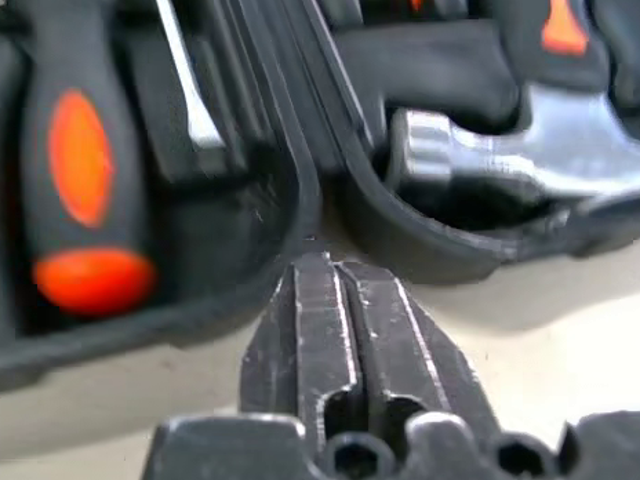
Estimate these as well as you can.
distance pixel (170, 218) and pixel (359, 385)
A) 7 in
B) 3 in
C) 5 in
B

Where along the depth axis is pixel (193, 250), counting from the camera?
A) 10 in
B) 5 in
B

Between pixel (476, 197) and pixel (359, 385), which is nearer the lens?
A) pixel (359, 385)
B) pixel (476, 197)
A

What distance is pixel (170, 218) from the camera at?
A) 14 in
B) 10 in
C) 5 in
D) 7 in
C

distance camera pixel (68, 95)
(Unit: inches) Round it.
5 in

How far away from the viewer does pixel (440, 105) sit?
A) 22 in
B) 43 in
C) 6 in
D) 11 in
C

